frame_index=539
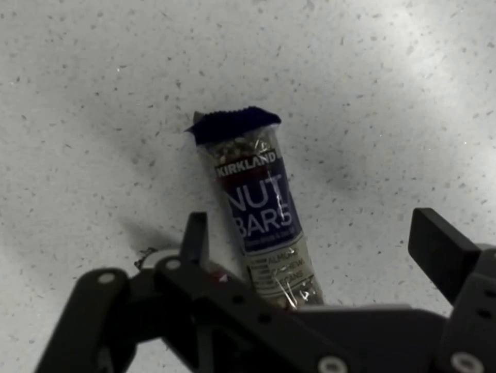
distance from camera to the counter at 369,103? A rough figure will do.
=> 18 cm or so.
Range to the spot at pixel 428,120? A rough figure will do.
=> 18 cm.
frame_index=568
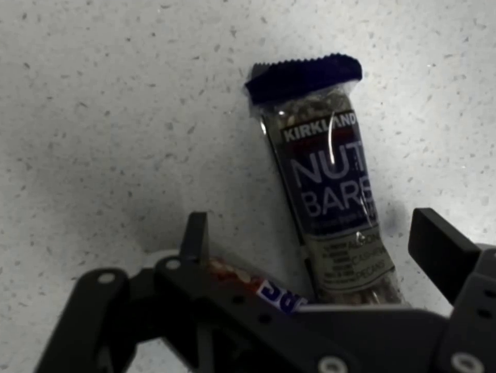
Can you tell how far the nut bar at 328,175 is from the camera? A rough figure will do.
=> Somewhere near 15 cm.
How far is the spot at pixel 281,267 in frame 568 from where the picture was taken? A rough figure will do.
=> Roughly 18 cm.
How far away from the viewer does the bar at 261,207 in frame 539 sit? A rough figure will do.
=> Estimated at 18 cm.
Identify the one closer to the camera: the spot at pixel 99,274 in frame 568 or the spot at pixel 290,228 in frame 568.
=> Pretty sure it's the spot at pixel 99,274 in frame 568.
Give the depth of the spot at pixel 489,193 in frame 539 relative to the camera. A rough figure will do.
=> It's 19 cm away.
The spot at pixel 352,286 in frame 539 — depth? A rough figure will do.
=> Estimated at 21 cm.
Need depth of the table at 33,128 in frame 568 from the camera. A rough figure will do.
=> The table at 33,128 in frame 568 sits about 17 cm away.
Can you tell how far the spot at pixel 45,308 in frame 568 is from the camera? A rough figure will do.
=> Somewhere near 18 cm.
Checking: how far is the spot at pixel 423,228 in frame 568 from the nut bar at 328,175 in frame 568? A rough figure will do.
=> Around 4 cm.
